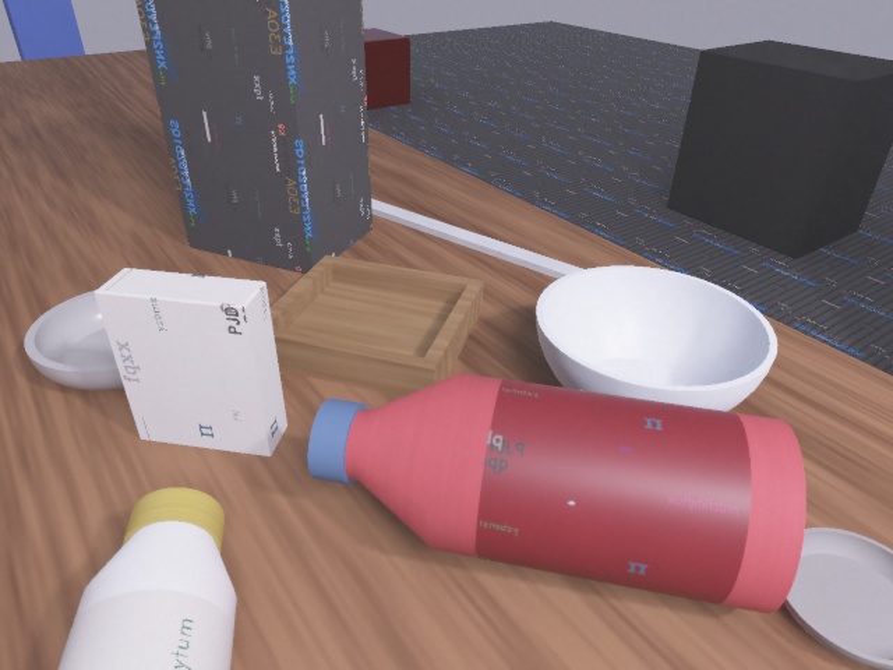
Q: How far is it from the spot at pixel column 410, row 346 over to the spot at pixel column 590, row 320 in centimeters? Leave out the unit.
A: 9.5
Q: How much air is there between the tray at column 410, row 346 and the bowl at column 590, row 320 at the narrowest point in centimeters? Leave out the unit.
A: 4.2
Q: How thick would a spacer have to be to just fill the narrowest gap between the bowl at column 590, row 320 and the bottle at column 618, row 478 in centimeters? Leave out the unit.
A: 1.4
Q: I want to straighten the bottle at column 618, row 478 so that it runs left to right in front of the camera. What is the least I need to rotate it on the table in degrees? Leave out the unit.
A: 12
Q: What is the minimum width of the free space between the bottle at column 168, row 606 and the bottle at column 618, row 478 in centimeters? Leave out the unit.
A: 3.1
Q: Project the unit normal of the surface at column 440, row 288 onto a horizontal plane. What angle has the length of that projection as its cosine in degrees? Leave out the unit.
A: 1
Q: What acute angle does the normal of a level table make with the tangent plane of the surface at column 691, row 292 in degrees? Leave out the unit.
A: 10
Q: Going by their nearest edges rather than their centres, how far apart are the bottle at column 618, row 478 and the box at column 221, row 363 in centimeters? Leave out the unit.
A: 3.3
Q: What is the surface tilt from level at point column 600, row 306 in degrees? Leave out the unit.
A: 64
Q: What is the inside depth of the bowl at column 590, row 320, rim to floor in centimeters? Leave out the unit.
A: 4.1
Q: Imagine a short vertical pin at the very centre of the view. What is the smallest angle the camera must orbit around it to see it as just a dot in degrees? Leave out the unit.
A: 57
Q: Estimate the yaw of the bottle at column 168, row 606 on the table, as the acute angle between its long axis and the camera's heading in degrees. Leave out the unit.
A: 11
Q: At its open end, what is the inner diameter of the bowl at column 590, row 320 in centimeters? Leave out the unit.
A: 9.9
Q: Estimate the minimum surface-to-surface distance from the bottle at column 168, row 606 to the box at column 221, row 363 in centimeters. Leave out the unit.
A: 5.0
